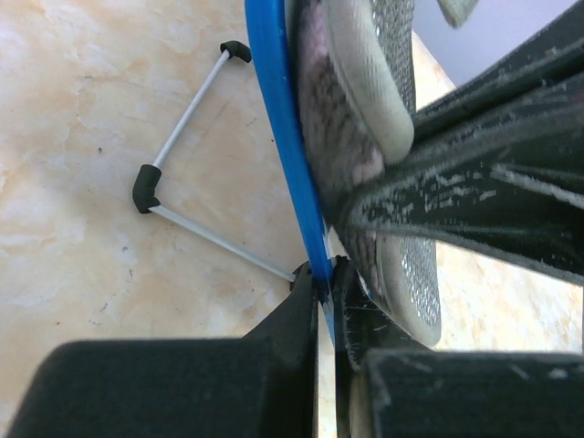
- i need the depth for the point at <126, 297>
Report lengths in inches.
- Somewhere near 7.5 inches.
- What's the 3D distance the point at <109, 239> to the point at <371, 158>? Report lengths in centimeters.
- roughly 15.6 centimeters
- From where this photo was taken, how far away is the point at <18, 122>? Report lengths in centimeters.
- The depth is 19.7 centimeters.
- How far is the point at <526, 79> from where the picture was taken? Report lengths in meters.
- I'd estimate 0.084 meters.
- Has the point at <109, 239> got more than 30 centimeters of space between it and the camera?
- No.
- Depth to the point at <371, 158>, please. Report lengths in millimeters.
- Somewhere near 86 millimeters.
